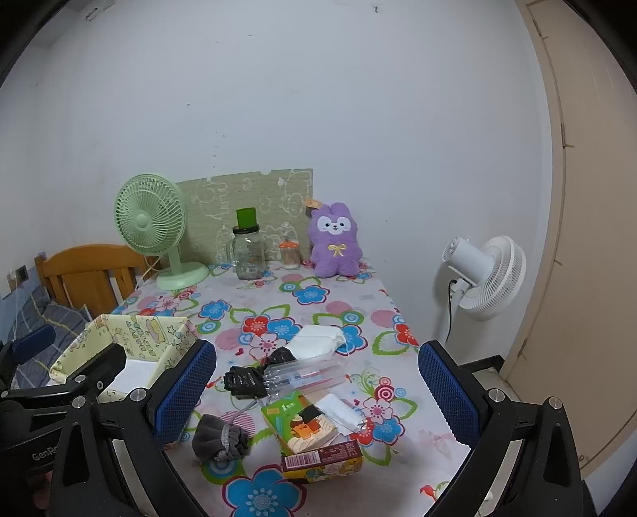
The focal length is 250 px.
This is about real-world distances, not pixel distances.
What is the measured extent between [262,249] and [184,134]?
0.461 meters

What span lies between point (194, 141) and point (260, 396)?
2.362ft

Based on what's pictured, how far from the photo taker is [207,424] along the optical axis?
0.695 ft

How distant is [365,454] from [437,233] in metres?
0.747

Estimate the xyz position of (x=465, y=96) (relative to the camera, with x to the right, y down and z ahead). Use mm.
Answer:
(519, -614, 570)

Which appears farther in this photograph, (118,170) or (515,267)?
(118,170)

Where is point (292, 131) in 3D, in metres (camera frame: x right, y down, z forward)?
(-0.069, -0.411, 0.628)

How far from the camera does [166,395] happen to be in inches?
2.55

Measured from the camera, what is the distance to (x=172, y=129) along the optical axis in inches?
22.94

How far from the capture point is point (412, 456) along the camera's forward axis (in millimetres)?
199

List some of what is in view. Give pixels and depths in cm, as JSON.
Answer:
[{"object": "colourful snack box", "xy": [314, 441], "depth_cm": 20.5}, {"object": "green desk fan", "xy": [153, 226], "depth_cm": 48.8}, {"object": "crumpled black plastic bag", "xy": [245, 379], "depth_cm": 28.2}, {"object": "small white packet", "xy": [340, 412], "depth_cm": 25.2}, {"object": "grey drawstring pouch", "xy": [220, 438], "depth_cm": 19.8}, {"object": "purple bunny plush", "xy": [336, 241], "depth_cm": 63.5}]

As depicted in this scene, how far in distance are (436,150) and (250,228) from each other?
0.630 meters

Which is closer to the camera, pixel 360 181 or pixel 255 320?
pixel 255 320

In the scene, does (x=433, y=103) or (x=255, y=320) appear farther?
(x=433, y=103)

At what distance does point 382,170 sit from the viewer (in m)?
0.684

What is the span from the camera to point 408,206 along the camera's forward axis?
73.0 cm

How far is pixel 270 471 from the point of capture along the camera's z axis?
0.194 meters

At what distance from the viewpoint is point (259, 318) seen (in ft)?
1.563
